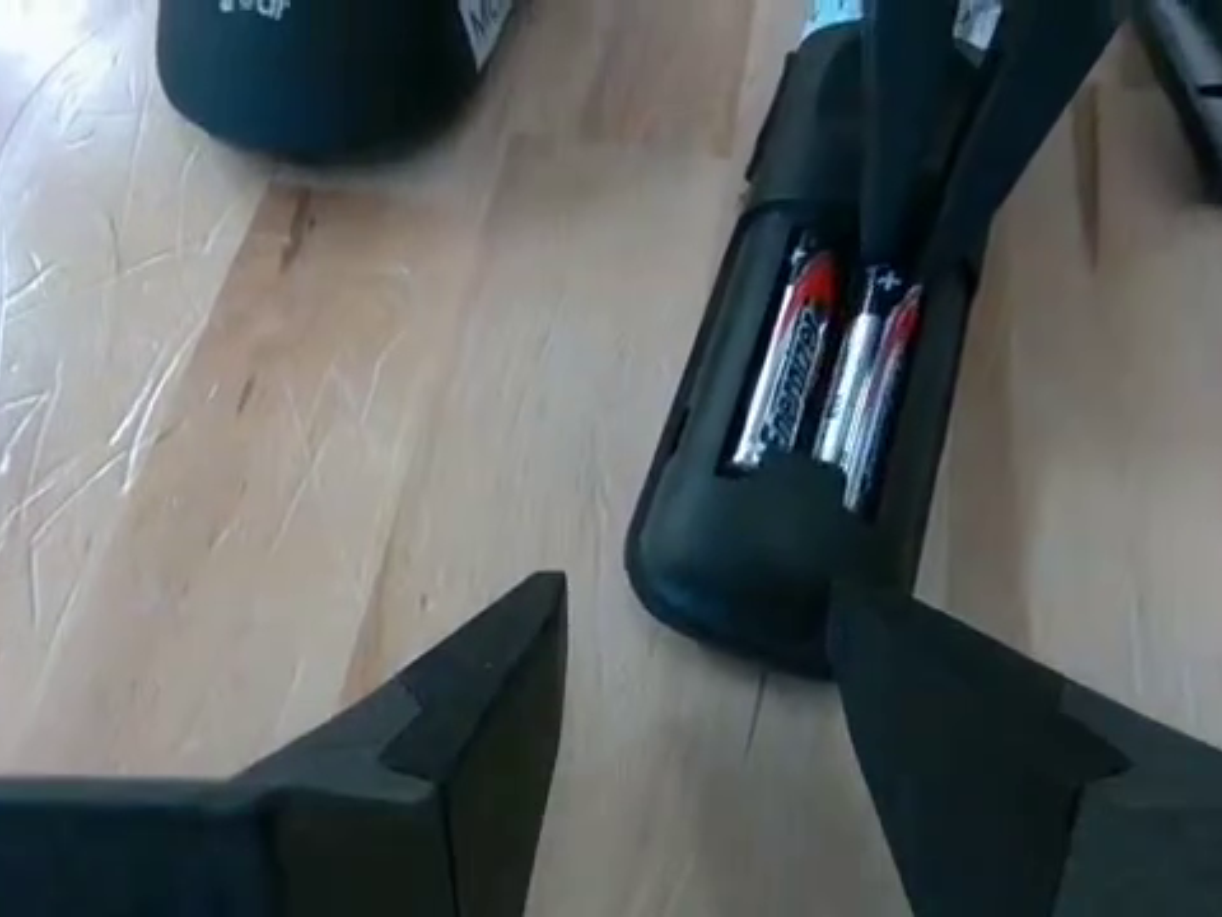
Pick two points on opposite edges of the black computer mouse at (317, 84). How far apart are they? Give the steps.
Physical size ≈ 5.7 cm
Endpoints: (161, 84), (477, 84)
Size in the image = 477 - 161 = 316 px
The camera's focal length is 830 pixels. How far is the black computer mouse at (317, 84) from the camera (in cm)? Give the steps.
Distance = focal length · physical size / size in the image = 830 · 5.7 / 316 = 15.0 cm
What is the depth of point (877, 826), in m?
0.118
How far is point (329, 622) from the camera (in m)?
0.128
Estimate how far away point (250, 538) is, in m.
0.133
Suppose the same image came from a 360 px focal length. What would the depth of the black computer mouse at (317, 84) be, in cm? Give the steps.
Distance = focal length · physical size / size in the image = 360 · 5.7 / 316 = 6.5 cm
